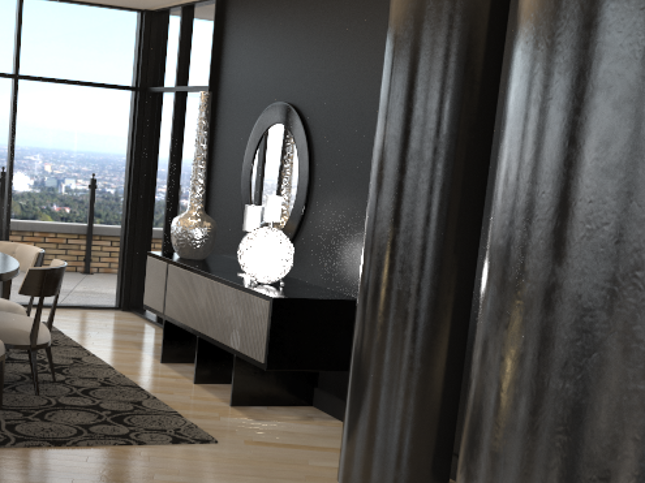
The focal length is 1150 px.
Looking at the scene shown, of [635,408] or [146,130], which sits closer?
[635,408]

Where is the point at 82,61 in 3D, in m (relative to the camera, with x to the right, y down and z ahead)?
(-2.14, -1.60, 10.24)

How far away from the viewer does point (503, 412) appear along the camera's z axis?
1494 mm

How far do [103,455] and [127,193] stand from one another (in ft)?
16.7

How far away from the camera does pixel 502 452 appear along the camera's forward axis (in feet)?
4.89

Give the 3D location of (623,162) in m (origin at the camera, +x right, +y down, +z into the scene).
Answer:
(0.34, -0.09, 1.38)

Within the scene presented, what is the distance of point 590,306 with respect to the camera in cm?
140

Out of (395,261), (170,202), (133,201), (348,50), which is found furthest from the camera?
(133,201)

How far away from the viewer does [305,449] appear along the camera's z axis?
6267mm

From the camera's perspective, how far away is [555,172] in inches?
56.7

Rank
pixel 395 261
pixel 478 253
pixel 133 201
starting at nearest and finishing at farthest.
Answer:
pixel 395 261 < pixel 478 253 < pixel 133 201

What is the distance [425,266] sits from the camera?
17.7ft

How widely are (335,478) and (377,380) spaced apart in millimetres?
633

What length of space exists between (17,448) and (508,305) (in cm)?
461

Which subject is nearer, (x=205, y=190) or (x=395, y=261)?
(x=395, y=261)

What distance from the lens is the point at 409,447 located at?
5.47 m

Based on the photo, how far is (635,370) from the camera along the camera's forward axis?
1383 millimetres

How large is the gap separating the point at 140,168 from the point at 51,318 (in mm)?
3551

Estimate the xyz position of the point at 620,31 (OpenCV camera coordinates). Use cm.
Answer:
(34, -24, 138)

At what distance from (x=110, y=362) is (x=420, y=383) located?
330cm

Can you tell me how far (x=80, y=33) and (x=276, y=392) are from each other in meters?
4.48

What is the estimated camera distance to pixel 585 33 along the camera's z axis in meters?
1.42

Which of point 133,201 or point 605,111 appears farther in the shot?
point 133,201
